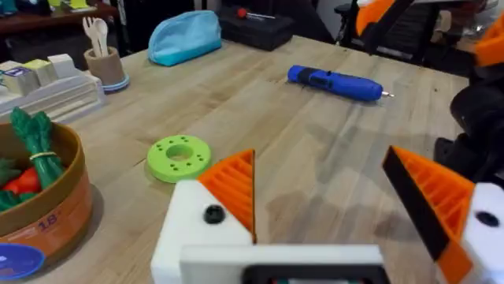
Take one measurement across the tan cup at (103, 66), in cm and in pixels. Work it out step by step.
Physical size ≈ 5.6 cm
Endpoints: (90, 71), (119, 61)
Apparent size = √((119 - 90)² + (71 - 61)²) = 31 px
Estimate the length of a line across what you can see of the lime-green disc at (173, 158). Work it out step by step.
Physical size ≈ 8.7 cm
Endpoints: (147, 164), (210, 151)
Apparent size = √((210 - 147)² + (164 - 151)²) = 64 px
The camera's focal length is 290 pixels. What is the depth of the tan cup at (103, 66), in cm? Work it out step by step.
Distance from the camera = focal length · physical size / apparent size = 290 · 5.6 / 31 = 52.4 cm
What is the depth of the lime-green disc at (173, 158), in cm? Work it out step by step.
Distance from the camera = focal length · physical size / apparent size = 290 · 8.7 / 64 = 39.4 cm
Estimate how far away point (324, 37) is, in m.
1.929
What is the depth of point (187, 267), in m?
0.128
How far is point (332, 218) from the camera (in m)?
0.361
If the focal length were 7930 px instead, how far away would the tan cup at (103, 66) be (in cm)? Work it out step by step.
Distance from the camera = focal length · physical size / apparent size = 7930 · 5.6 / 31 = 1432.5 cm
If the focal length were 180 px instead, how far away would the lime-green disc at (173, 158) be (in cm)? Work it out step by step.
Distance from the camera = focal length · physical size / apparent size = 180 · 8.7 / 64 = 24.5 cm
